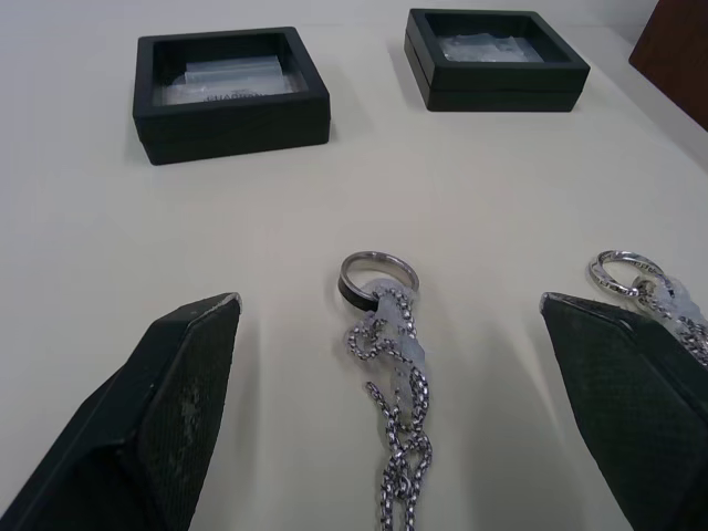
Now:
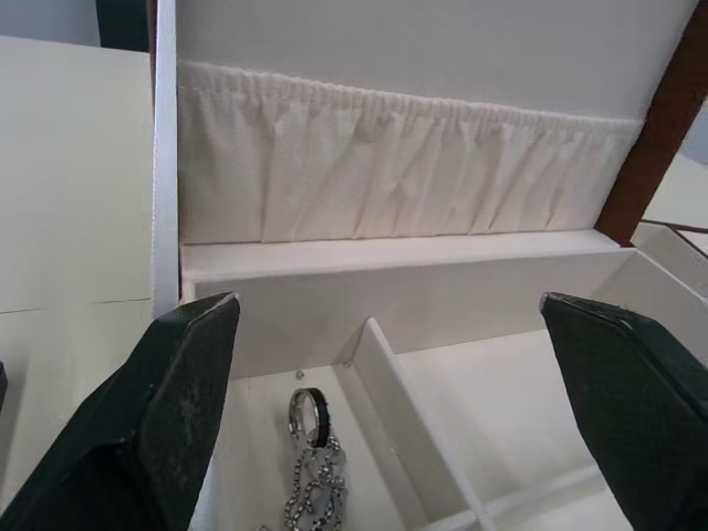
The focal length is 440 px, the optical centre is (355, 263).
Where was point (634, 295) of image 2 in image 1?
out of view
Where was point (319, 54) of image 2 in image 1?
out of view
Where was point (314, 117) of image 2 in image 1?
out of view
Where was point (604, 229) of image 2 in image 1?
out of view
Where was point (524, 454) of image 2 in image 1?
out of view
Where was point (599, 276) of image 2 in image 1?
out of view
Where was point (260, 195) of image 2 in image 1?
out of view
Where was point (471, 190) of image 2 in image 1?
out of view
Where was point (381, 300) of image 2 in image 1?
out of view
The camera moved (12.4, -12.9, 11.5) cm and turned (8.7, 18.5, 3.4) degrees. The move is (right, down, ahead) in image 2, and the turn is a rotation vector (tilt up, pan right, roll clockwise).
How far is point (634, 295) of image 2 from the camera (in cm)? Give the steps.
Same point in image 1: out of view, so can't triangulate
Depth by eye ≈ 22.7 cm
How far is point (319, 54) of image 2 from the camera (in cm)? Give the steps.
Same point in image 1: out of view, so can't triangulate
Depth by eye ≈ 14.8 cm
